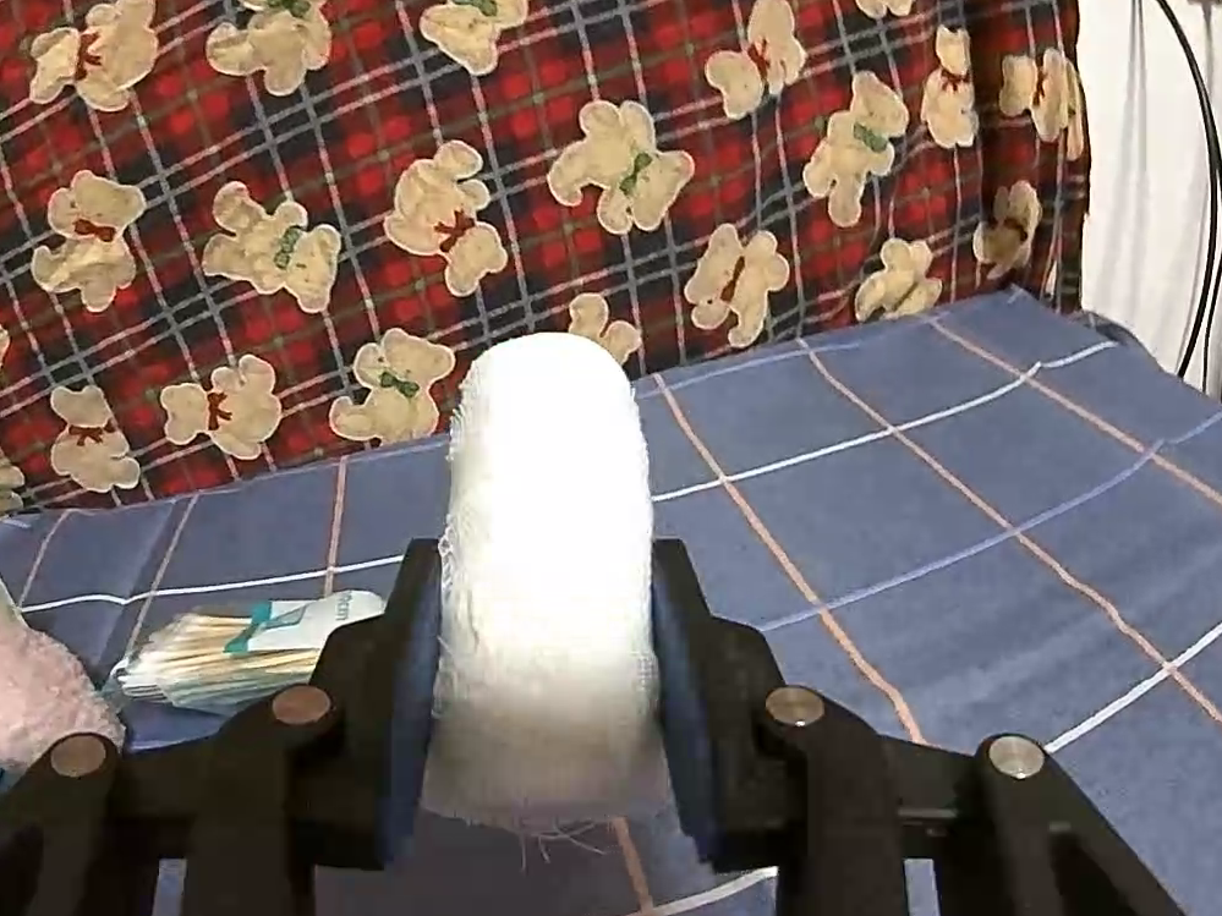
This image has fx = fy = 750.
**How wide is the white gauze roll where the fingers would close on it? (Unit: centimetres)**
3.1 cm, roughly.

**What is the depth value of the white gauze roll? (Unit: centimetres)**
It's roughly 9.6 cm from the lens.

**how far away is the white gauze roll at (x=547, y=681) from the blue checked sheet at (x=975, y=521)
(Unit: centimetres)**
Just about 23.6 cm.

